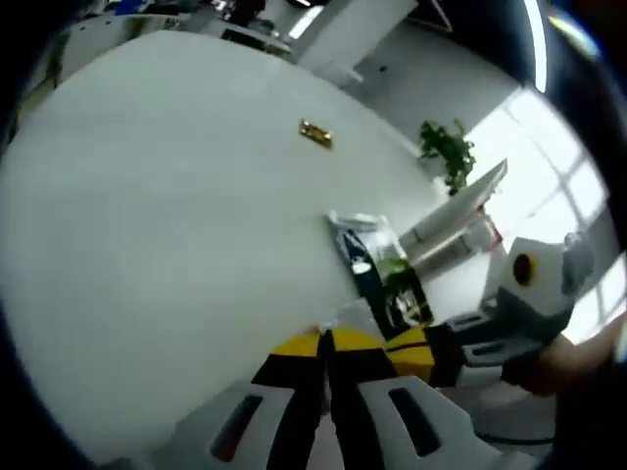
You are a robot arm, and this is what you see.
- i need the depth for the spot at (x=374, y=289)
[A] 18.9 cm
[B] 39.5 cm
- A
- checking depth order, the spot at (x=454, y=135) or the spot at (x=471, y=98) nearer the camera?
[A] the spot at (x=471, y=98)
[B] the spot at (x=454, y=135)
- B
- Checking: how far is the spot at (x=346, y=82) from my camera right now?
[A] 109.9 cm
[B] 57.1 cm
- A
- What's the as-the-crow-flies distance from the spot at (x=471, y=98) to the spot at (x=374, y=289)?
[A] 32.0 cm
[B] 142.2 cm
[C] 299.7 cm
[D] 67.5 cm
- C
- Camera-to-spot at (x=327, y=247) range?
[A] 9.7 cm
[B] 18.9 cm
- B
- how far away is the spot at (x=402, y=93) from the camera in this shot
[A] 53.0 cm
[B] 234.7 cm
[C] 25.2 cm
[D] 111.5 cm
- B
